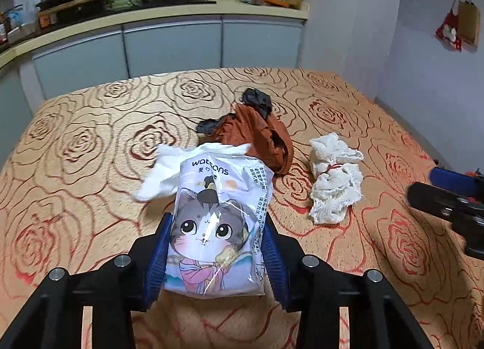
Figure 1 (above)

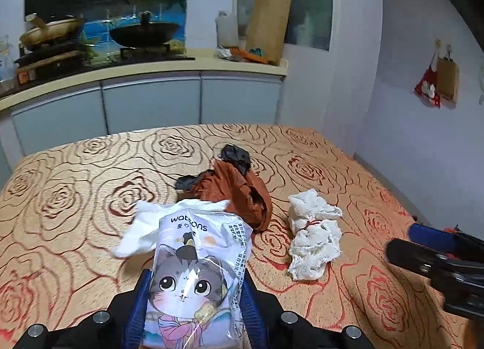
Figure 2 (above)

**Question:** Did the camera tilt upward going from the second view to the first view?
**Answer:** No

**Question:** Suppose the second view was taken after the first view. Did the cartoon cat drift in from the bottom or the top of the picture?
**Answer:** The top

